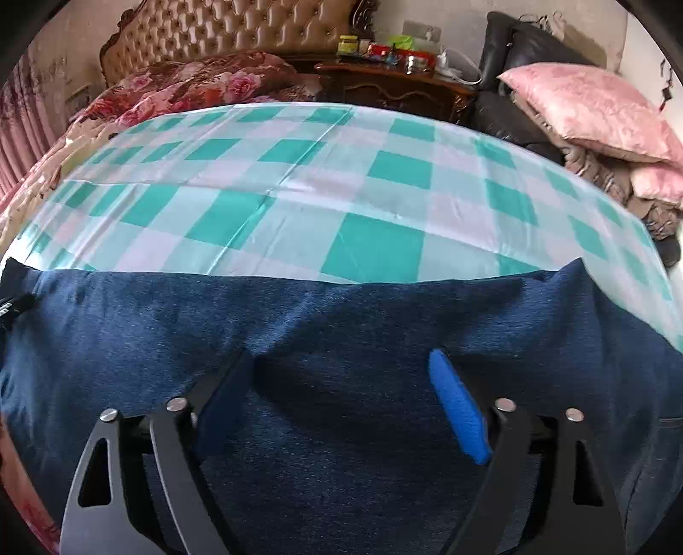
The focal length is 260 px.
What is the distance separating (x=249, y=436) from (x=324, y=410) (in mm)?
34

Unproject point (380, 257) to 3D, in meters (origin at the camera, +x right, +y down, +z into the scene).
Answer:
(0.023, -0.015, 0.159)

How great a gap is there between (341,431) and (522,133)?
25.28 inches

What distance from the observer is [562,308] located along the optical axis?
4.45 inches

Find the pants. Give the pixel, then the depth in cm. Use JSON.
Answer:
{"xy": [341, 324], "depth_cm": 11.5}

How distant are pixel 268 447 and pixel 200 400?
0.036 metres

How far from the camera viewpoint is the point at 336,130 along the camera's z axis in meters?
0.273

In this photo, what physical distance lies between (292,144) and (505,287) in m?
0.243

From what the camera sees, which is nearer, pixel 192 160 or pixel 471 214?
pixel 471 214

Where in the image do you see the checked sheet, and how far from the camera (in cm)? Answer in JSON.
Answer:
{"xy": [376, 200], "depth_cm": 19.3}

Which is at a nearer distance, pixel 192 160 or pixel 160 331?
pixel 160 331

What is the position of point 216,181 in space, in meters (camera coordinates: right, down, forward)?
(-0.119, -0.095, 0.213)

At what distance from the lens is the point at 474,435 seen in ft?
0.210

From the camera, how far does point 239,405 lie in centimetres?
8.9

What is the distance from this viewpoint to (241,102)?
0.691 m

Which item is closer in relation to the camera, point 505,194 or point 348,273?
point 348,273

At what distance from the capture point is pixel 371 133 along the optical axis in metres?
0.269

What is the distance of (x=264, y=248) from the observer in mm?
163

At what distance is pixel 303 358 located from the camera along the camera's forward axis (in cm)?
10.8

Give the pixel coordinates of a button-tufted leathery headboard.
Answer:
(239, 33)
